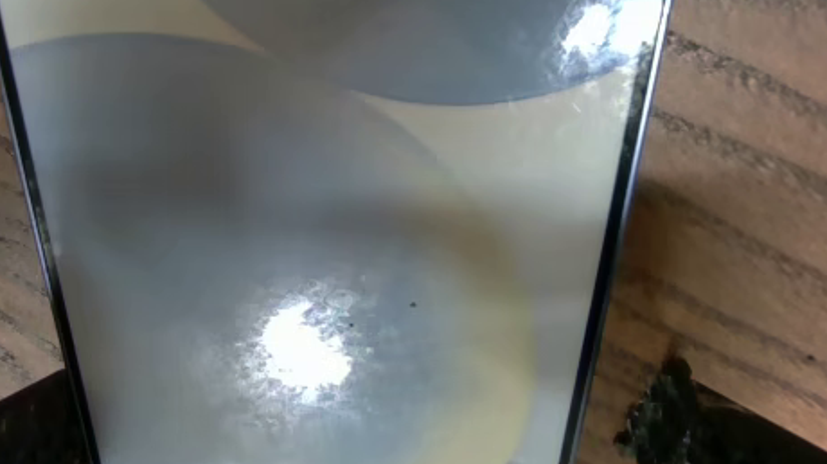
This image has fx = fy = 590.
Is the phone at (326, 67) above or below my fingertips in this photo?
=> above
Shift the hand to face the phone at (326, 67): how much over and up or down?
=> left: 6 mm and up: 55 mm
